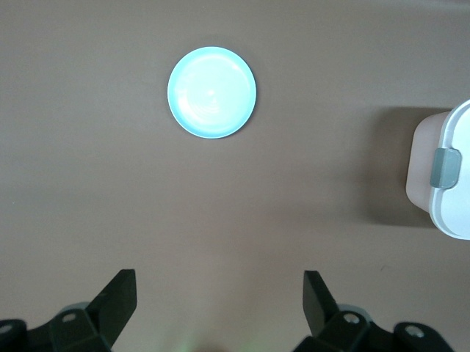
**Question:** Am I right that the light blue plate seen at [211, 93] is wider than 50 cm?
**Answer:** No.

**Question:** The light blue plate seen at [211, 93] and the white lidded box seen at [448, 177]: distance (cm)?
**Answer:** Roughly 45.8 cm.

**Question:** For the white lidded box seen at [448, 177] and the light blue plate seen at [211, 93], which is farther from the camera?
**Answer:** The light blue plate.

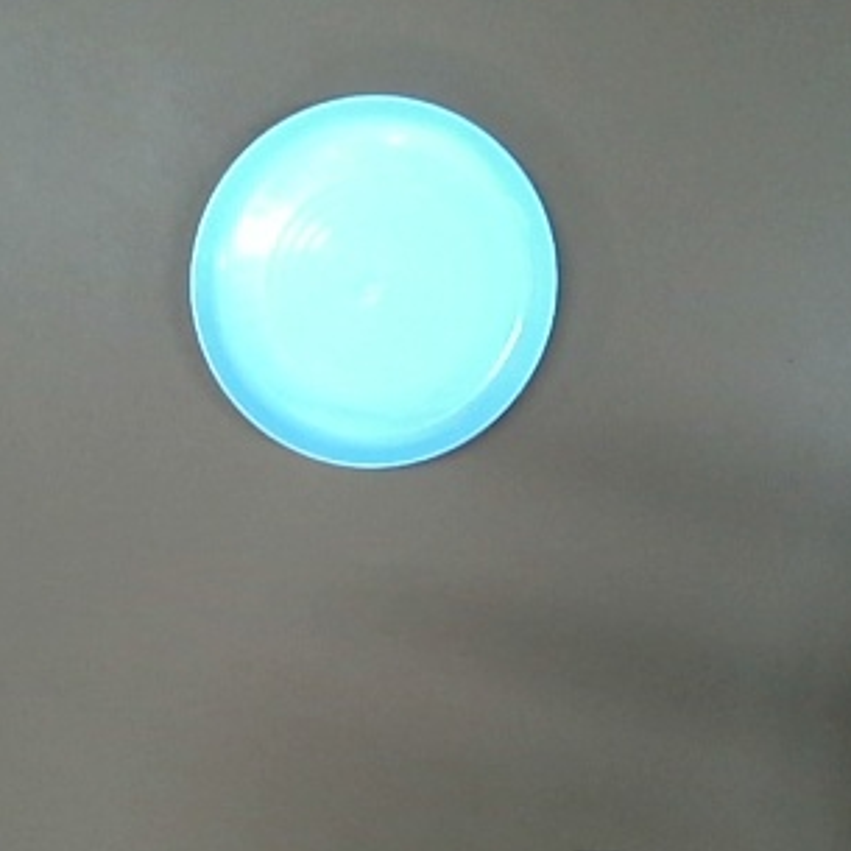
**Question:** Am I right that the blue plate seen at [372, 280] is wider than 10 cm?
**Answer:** Yes.

